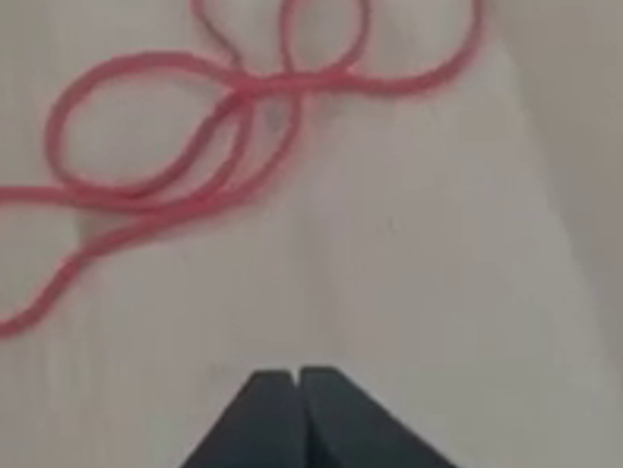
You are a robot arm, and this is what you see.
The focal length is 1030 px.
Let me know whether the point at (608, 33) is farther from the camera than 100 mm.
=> Yes
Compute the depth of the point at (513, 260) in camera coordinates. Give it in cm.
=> ~20.2 cm
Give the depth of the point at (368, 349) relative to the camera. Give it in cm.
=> ~19.6 cm
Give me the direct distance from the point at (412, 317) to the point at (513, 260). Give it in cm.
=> ~2.2 cm
